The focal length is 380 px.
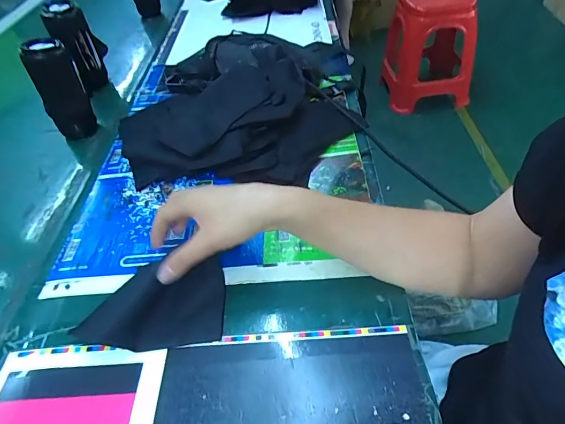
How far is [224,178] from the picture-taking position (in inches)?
19.65

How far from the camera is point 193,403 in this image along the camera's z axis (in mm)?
316

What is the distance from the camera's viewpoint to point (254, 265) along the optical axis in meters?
0.41

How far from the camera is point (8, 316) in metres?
0.39

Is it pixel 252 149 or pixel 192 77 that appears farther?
pixel 192 77

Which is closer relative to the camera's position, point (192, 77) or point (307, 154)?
point (307, 154)

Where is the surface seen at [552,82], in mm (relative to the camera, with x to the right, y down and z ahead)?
(1254, -602, 1743)

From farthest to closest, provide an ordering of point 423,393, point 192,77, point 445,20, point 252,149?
point 445,20
point 192,77
point 252,149
point 423,393

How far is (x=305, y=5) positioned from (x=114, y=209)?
710 mm

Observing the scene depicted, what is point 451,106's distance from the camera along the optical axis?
1.72 m

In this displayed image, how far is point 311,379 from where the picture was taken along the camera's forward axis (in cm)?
31.9

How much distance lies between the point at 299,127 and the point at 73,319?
0.35 m

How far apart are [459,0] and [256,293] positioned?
1.59m

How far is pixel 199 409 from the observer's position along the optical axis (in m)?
0.31

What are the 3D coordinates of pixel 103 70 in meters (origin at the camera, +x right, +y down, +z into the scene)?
(-0.331, -0.262, 0.712)

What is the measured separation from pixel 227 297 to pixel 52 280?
0.637 ft

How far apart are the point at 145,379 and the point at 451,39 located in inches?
72.13

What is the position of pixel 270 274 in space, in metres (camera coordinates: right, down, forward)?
(-0.012, 0.066, 0.398)

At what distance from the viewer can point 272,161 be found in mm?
489

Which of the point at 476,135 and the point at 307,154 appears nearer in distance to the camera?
the point at 307,154

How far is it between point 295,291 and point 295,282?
10 millimetres

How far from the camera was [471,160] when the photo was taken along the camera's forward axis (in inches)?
71.68

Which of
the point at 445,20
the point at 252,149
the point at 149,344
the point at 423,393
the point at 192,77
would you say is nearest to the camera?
the point at 423,393
